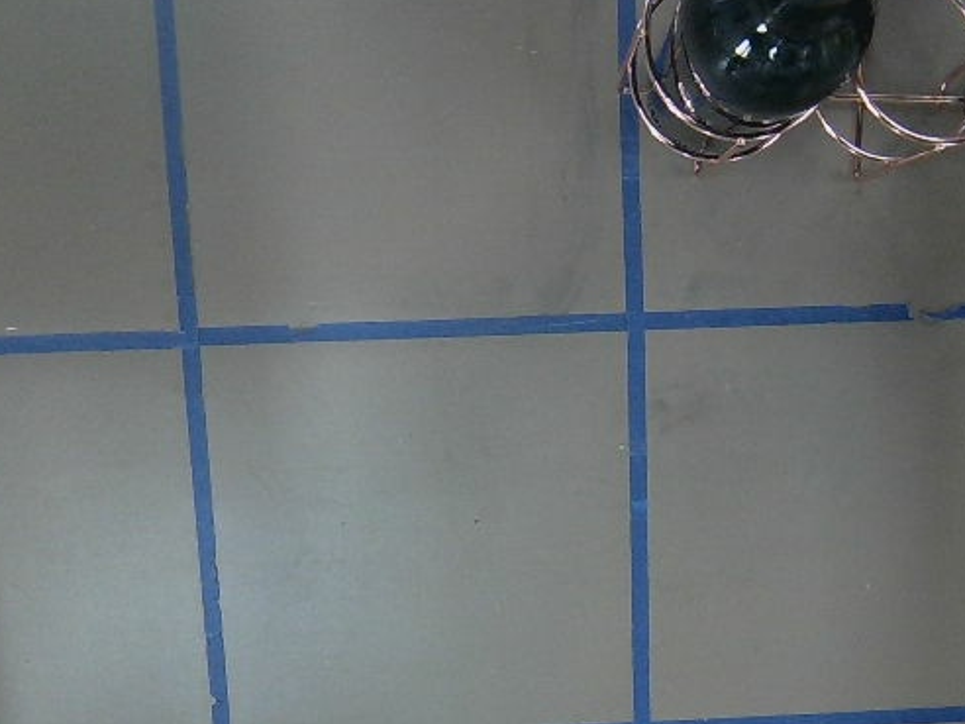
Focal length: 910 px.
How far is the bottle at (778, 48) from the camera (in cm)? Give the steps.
Real size ≈ 6.6 cm
Edge pixels: (683, 48), (865, 48)
Apparent size = 865 - 683 = 182 px
Depth = focal length · real size / apparent size = 910 · 6.6 / 182 = 33.0 cm
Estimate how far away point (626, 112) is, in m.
0.49
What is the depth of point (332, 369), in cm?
50.0
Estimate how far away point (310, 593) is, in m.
0.52
